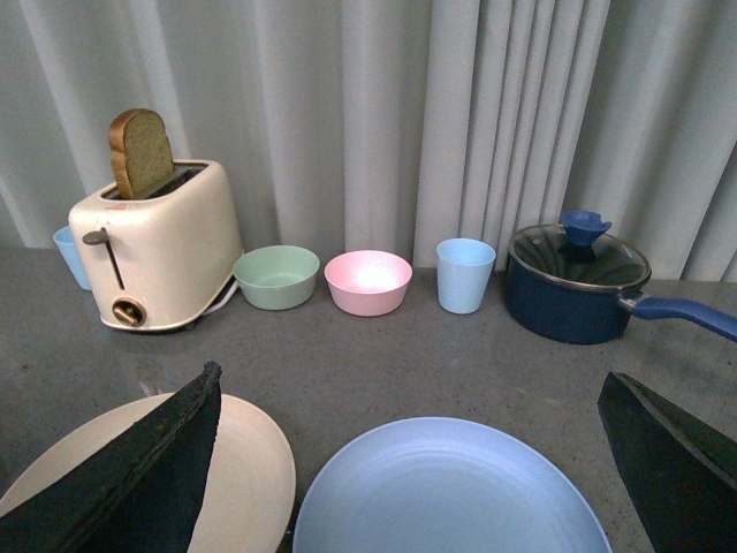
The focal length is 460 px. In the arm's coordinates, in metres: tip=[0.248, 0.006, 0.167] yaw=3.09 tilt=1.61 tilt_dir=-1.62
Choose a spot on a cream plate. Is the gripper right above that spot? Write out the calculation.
Cream plate: at (249, 492)
Spot straight below the gripper: below the image
Offset right in the image ≈ -0.115 m
Offset up in the image ≈ 0.173 m
Image right, in the arm's axes = (cos(yaw), sin(yaw)) = (cos(3.09), sin(3.09)) = (-0.999, 0.052)
Image up, in the arm's axes = (-sin(yaw), cos(yaw)) = (-0.052, -0.999)
Move = offset right * image right + offset up * image up = -0.115 * (-0.999, 0.052) + 0.173 * (-0.052, -0.999) = (0.106, -0.179) m
Goal = tip + move = (0.248, 0.006) + (0.106, -0.179) = (0.354, -0.173) m
Length of the move = sqrt(0.106^2 + (-0.179)^2) = 0.208 m
Lined up (within 0.02 m)? 0.208 >= 0.02, so no
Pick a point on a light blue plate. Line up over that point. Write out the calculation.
Light blue plate: at (426, 484)
Spot straight below the gripper: below the image
Offset right in the image ≈ 0.032 m
Offset up in the image ≈ 0.186 m
Image right, in the arm's axes = (cos(yaw), sin(yaw)) = (cos(3.09), sin(3.09)) = (-0.999, 0.052)
Image up, in the arm's axes = (-sin(yaw), cos(yaw)) = (-0.052, -0.999)
Move = offset right * image right + offset up * image up = 0.032 * (-0.999, 0.052) + 0.186 * (-0.052, -0.999) = (-0.042, -0.184) m
Goal = tip + move = (0.248, 0.006) + (-0.042, -0.184) = (0.206, -0.178) m
Length of the move = sqrt((-0.042)^2 + (-0.184)^2) = 0.189 m
Lined up to begin with (within 0.02 m)? 0.189 >= 0.02, so no
